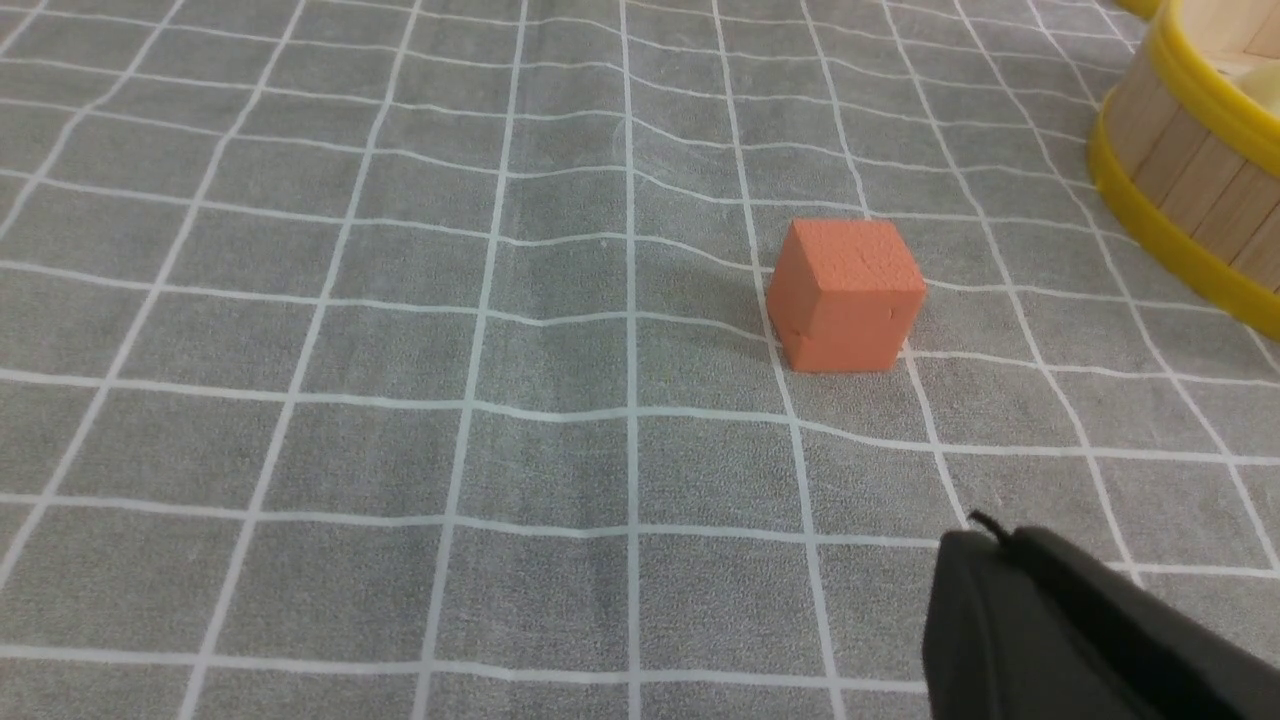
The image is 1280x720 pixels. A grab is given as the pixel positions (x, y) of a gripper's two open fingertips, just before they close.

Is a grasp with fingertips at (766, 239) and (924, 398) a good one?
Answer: Yes

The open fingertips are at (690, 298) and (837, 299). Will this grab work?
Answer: No

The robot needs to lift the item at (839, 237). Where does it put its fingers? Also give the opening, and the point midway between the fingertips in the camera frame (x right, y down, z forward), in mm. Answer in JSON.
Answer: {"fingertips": [[722, 268], [953, 354]], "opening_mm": 80, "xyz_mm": [62, -20, 298]}

